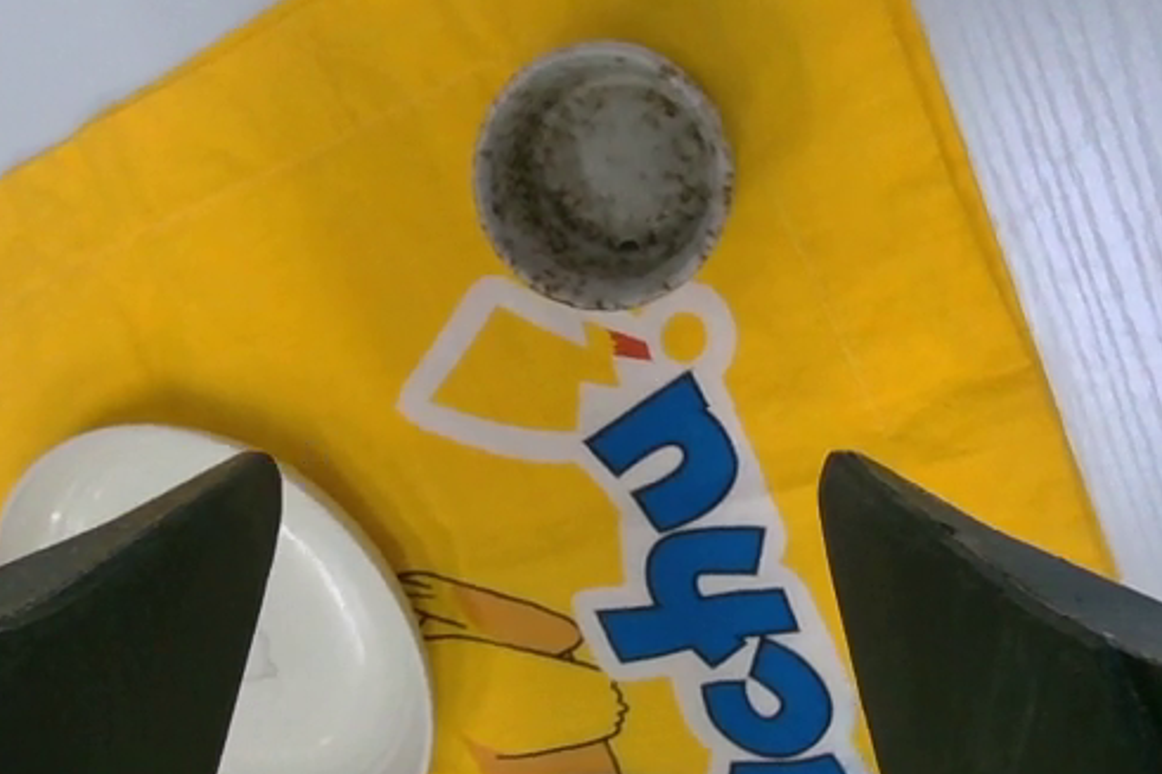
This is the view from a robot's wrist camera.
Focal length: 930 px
**Question:** Toward the speckled cup near column 604, row 159: must the white plate near column 330, row 734 shift left or right in the frame?
**Answer:** Right

**Question:** Estimate the width of the speckled cup near column 604, row 159: is it above 20 centimetres? (Y/N)
**Answer:** N

**Question:** Does the yellow cloth near column 252, row 259 need to move down or up in the image so that it reaches the white plate near column 330, row 734?
**Answer:** Down

**Question:** I need the yellow cloth near column 252, row 259 at the speckled cup near column 604, row 159. Do I move it left or right in the picture?
**Answer:** Right

**Question:** Direction in the image for moving the white plate near column 330, row 734 to the speckled cup near column 604, row 159? Answer up or down.
**Answer:** Up

